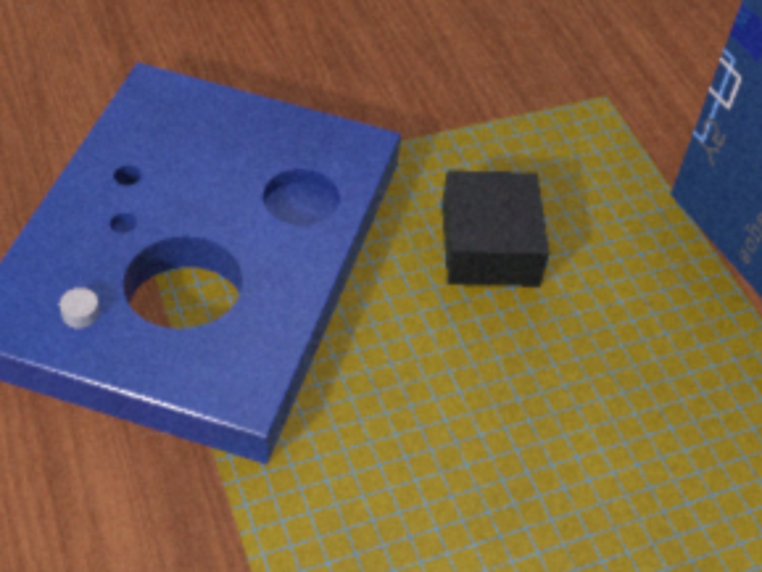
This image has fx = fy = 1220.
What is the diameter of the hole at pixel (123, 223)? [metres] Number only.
0.01
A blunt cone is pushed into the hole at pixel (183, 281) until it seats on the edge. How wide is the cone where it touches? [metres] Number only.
0.04
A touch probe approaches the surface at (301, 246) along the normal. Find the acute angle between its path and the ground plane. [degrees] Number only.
90
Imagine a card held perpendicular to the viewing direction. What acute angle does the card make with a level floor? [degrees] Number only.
39
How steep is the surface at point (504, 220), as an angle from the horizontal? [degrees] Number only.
0
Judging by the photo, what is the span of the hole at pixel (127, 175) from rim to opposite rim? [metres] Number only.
0.01
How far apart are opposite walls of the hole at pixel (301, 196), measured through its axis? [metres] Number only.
0.03
